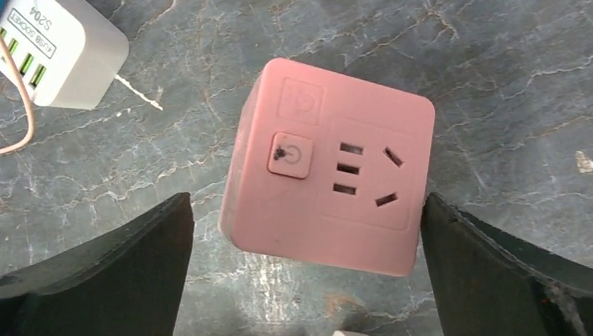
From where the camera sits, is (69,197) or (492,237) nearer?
(492,237)

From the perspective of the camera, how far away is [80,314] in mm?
79

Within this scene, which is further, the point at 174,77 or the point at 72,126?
the point at 72,126

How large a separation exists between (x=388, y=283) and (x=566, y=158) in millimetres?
94

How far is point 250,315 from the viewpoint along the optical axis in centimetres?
22.6

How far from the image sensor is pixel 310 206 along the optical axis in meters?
0.13

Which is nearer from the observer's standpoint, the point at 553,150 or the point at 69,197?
the point at 553,150

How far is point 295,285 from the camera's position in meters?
0.22

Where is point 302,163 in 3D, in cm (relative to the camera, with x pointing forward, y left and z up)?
(13.1, -0.2, 0.1)

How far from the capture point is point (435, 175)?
19.0cm

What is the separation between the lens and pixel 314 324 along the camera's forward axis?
21.5 cm

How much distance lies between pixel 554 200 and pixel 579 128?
31 mm

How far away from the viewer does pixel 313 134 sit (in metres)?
0.13

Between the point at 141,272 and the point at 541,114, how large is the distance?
16.2 cm

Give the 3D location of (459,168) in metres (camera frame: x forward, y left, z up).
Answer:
(0.187, -0.072, 0.000)

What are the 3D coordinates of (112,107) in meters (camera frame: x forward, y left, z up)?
(0.240, 0.101, 0.033)

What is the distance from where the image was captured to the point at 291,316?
21.8cm

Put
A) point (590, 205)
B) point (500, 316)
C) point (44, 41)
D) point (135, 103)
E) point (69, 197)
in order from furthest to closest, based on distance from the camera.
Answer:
point (69, 197) → point (135, 103) → point (44, 41) → point (590, 205) → point (500, 316)

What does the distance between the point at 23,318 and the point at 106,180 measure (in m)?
0.20

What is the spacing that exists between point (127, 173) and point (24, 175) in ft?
0.24

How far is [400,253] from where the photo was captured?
0.14 meters

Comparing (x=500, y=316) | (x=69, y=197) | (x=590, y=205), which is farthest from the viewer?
(x=69, y=197)
